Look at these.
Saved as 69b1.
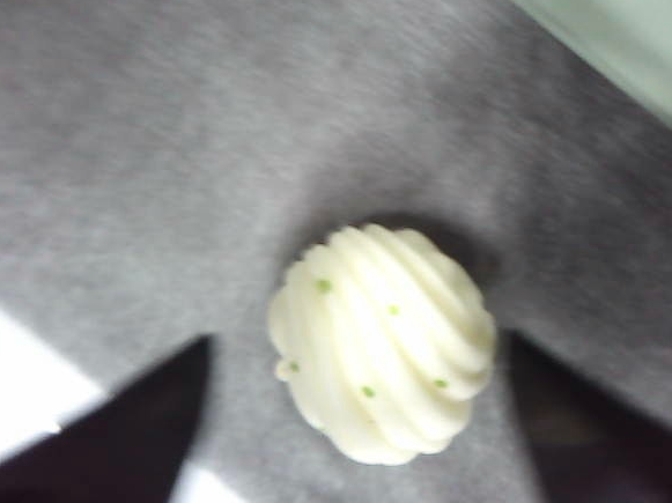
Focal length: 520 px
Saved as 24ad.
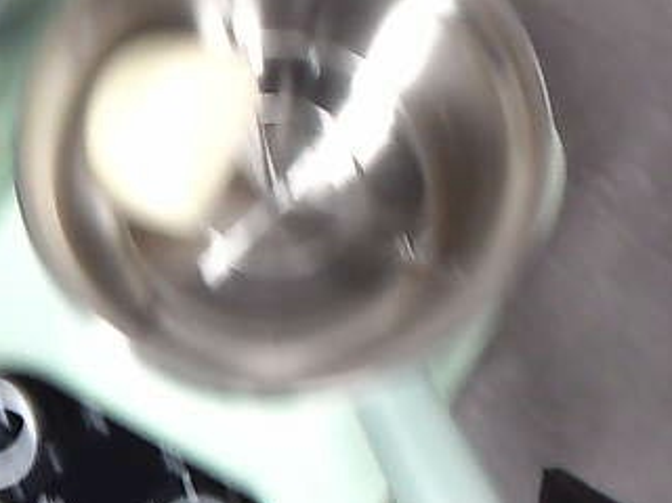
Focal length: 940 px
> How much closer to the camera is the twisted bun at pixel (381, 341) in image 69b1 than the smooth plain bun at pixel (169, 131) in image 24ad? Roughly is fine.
18 centimeters
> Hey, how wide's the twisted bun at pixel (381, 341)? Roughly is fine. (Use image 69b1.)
6 centimeters
